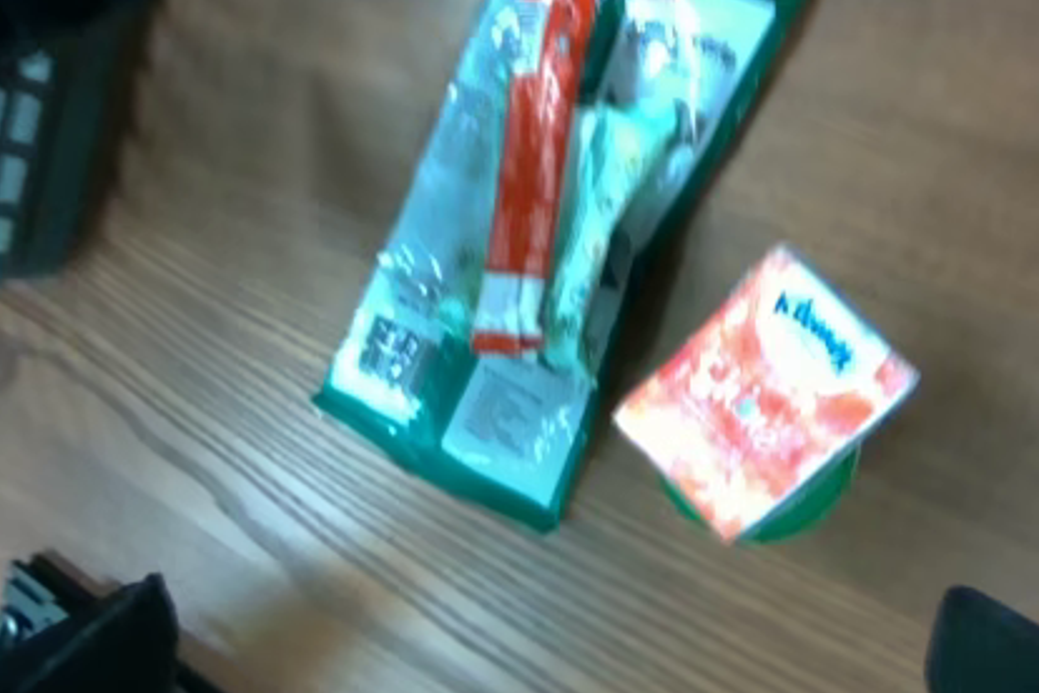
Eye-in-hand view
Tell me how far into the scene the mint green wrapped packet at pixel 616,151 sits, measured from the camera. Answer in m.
0.333 m.
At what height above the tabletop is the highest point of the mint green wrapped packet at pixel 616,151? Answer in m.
0.045 m.
